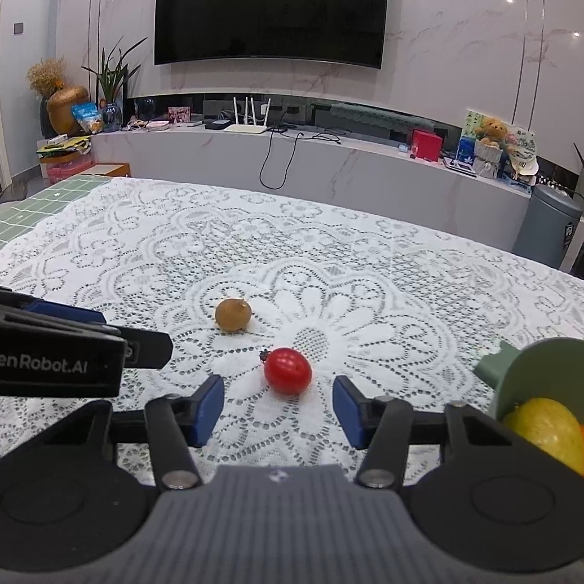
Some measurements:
How far should the jaws open to grab the round brown fruit located at x=233, y=314? Answer in cm. Tell me briefly. It measures about 2.9 cm.
Estimate how far from the lens the red tomato located at x=288, y=371 is. Answer in cm. Tell me briefly. Approximately 20.9 cm.
Which one is closer up, the green bowl located at x=563, y=373 or the round brown fruit located at x=233, y=314? Tell me briefly. That would be the green bowl.
Judging by the image, how wide do you think the red tomato located at x=288, y=371 is? Answer in cm. Tell me briefly. I'd estimate 3.0 cm.
